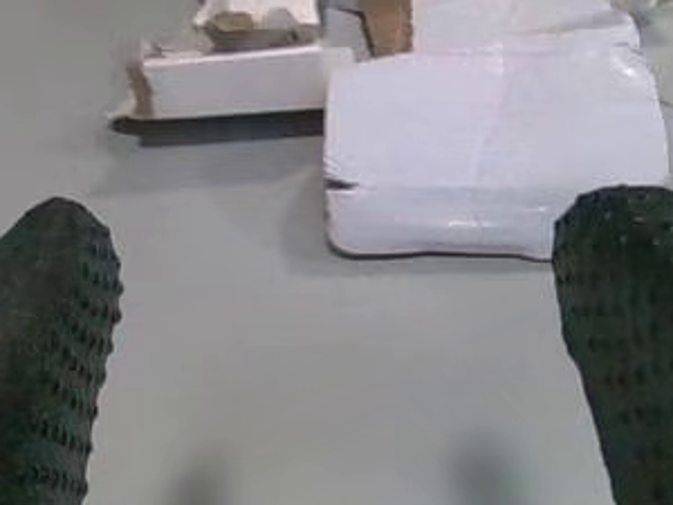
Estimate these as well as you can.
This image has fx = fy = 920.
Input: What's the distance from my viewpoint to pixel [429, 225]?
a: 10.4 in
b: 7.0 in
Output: a
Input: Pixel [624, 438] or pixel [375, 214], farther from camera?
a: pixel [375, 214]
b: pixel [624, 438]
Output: a
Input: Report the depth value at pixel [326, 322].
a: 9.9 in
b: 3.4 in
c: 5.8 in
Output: a
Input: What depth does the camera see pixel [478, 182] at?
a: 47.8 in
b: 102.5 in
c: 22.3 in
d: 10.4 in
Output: d
